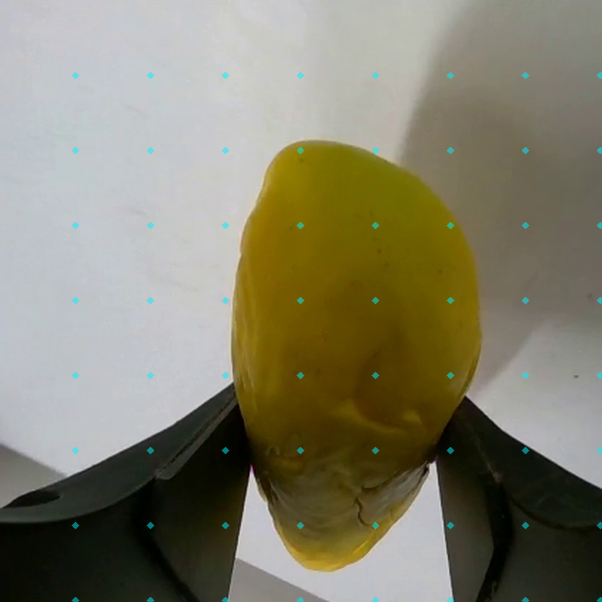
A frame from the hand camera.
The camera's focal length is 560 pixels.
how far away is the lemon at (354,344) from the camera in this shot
89 millimetres.

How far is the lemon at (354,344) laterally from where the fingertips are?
4 millimetres right.

